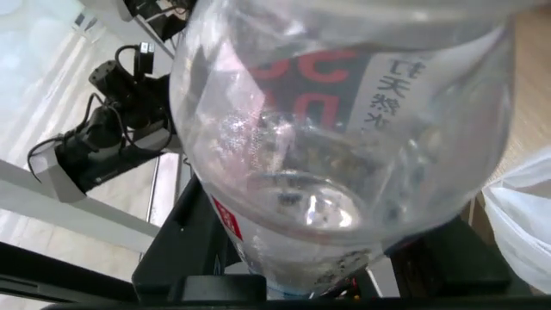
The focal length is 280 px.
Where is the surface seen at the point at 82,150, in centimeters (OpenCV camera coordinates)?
(-38.5, -0.7, 55.9)

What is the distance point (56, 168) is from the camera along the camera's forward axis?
56.2 centimetres

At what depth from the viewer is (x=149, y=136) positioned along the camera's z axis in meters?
0.56

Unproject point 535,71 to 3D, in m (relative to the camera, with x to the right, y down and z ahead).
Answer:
(0.477, -0.150, 0.511)

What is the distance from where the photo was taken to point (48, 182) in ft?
1.87

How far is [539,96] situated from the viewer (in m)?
0.49

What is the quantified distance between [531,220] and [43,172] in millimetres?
831

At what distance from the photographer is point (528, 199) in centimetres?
38.8

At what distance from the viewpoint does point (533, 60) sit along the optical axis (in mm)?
523

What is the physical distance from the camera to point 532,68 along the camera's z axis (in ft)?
1.70

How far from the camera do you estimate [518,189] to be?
38.4 centimetres

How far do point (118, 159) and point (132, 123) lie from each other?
0.328ft

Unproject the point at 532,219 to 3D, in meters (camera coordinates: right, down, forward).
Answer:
(0.347, 0.088, 0.376)

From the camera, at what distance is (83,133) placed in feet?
1.77
